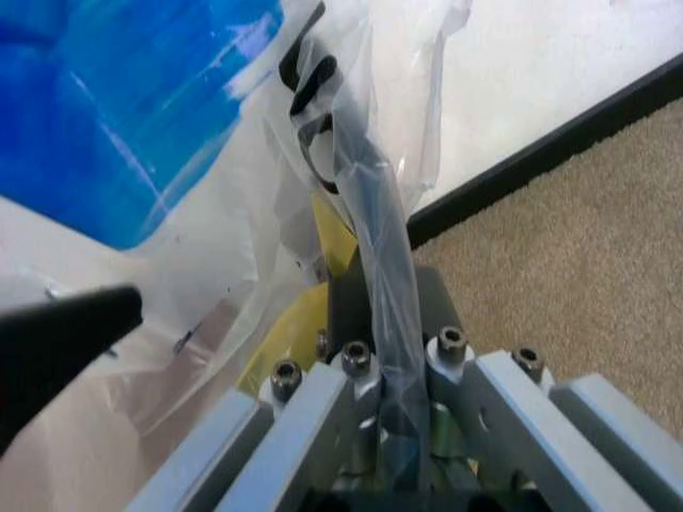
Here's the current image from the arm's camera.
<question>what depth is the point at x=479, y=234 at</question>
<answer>509mm</answer>
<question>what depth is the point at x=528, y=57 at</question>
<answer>405mm</answer>
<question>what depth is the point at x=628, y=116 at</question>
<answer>459mm</answer>
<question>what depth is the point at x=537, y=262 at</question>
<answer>452mm</answer>
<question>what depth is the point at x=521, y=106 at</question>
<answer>440mm</answer>
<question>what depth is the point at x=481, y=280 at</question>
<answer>479mm</answer>
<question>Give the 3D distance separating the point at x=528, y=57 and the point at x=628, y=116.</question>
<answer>176mm</answer>
